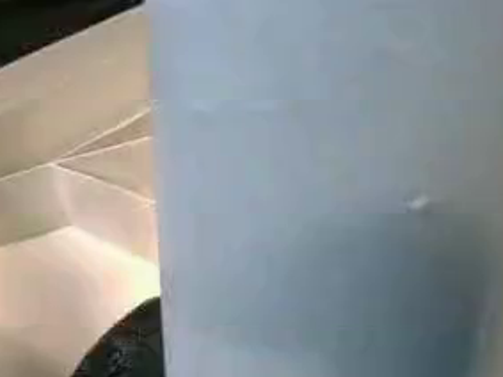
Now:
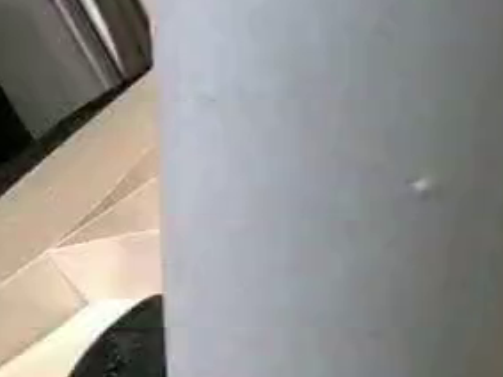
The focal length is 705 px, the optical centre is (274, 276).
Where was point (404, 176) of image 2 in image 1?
moved
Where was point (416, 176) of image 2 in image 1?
moved
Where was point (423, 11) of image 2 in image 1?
out of view
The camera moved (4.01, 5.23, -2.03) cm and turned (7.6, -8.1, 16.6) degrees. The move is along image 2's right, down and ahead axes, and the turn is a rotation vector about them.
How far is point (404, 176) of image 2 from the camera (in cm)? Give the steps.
Match in image 1: it moved, so can't triangulate
Depth ≈ 5.3 cm
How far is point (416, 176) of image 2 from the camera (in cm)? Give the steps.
Match in image 1: it moved, so can't triangulate
Depth ≈ 5.3 cm
